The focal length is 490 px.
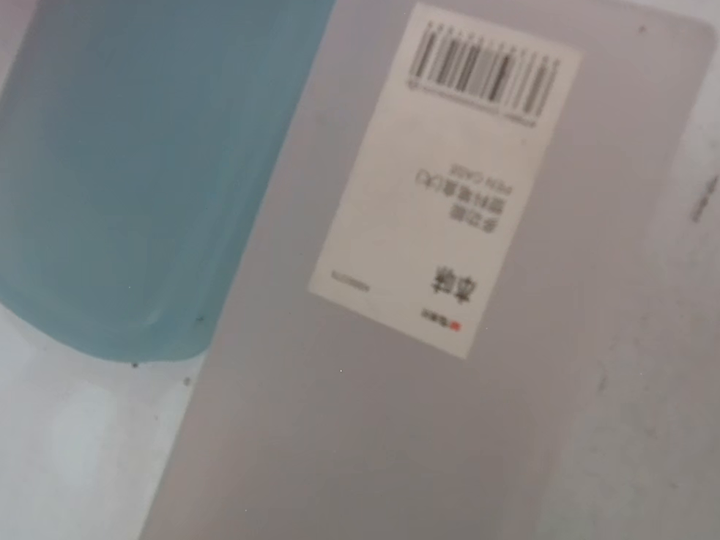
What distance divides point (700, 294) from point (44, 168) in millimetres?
155

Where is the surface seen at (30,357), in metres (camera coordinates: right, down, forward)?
(-0.091, 0.024, 0.142)

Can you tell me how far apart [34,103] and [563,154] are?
12.6 cm

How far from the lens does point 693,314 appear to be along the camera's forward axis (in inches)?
3.96

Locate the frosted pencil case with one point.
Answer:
(392, 480)

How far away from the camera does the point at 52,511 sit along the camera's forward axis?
132 millimetres

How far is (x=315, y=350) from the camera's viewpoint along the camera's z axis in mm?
97

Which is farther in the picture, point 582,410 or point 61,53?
point 61,53

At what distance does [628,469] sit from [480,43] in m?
0.09

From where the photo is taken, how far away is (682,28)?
0.10 m

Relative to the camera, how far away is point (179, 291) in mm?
120

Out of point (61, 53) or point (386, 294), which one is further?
point (61, 53)

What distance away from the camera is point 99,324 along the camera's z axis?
0.12m

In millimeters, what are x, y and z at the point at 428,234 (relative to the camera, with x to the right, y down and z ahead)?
(13, -6, 94)

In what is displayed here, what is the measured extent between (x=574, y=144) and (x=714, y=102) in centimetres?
4.3

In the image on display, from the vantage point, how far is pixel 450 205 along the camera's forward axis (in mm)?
94

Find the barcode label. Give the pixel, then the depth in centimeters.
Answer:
[450, 176], 9.5 centimeters

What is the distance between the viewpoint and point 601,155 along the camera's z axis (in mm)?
91
